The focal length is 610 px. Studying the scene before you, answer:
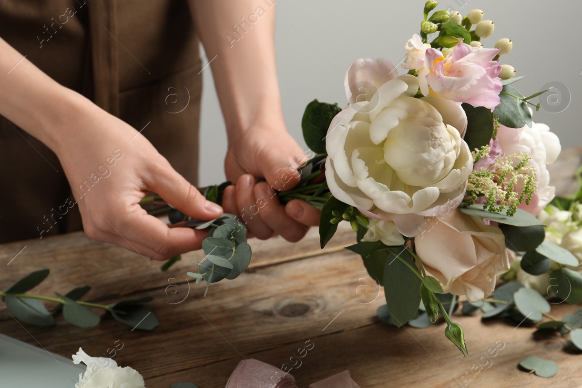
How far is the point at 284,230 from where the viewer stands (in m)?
0.67

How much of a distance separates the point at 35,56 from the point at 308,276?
1.51 feet

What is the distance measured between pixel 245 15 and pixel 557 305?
54 centimetres

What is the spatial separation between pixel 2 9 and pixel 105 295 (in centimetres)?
39

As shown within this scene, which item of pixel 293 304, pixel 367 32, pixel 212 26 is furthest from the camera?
pixel 367 32

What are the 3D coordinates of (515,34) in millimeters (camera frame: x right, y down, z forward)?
(811, -576, 2222)

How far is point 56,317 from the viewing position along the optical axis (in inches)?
25.1

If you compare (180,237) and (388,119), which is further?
(180,237)

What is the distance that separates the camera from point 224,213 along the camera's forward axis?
2.24 ft

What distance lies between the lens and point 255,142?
0.74m

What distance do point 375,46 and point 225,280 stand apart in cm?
146

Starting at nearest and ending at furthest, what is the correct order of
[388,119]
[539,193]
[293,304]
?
[388,119] < [539,193] < [293,304]

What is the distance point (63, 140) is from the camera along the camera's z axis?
1.99 feet

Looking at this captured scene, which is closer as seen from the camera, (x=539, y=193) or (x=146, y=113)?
(x=539, y=193)

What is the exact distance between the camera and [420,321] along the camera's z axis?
0.65 metres

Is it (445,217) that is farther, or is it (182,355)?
(182,355)

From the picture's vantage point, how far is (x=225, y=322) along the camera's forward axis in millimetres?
646

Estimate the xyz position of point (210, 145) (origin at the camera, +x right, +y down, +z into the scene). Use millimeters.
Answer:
(-267, -162, 2009)

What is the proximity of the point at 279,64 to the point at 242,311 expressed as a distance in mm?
1376

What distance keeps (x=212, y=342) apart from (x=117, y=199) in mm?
171

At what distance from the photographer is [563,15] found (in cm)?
227

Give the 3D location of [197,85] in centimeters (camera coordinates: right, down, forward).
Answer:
(-15, -18, 99)

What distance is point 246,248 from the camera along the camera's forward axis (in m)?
0.55
